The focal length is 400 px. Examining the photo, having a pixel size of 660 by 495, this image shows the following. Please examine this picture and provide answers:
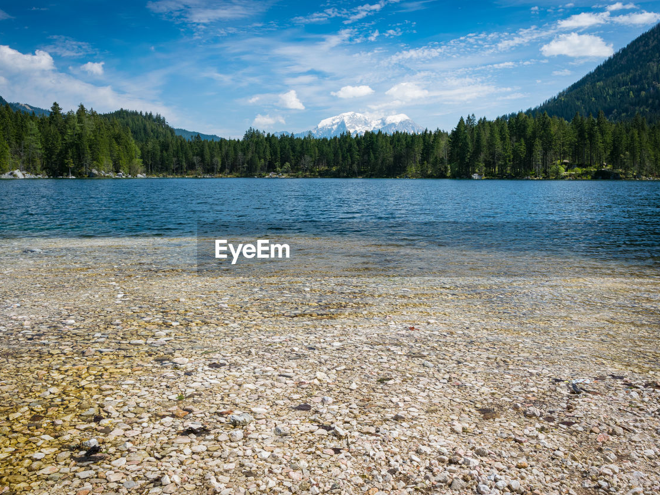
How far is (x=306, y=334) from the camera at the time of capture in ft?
31.8

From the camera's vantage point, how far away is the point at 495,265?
19.7 metres

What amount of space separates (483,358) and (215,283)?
9940mm

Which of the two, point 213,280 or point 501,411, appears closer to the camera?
point 501,411

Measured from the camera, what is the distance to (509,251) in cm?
2397

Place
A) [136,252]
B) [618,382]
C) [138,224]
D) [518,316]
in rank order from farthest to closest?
[138,224] > [136,252] > [518,316] > [618,382]

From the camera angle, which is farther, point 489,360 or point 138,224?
point 138,224

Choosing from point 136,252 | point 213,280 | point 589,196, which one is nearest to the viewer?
point 213,280

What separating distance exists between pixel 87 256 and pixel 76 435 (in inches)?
676

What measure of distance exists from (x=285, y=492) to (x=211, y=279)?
12.0 metres

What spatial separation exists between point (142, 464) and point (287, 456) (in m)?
1.76

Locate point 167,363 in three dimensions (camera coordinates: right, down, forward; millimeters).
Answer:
(-3179, 2277, 7640)

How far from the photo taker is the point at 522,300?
43.9 feet

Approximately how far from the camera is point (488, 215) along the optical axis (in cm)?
4646

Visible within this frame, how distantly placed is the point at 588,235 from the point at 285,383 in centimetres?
3180

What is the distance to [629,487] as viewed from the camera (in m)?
4.83

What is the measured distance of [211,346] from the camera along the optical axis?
8669mm

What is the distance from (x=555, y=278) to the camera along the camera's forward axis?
16.9 metres

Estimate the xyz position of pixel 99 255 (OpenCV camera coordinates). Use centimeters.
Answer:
(-1200, 42, 2013)

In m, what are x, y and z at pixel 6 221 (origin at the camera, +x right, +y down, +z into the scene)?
(-28.97, -2.30, 34.33)

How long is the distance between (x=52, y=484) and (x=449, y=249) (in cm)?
2264

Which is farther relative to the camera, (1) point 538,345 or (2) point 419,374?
(1) point 538,345

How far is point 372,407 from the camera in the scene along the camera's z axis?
20.9ft
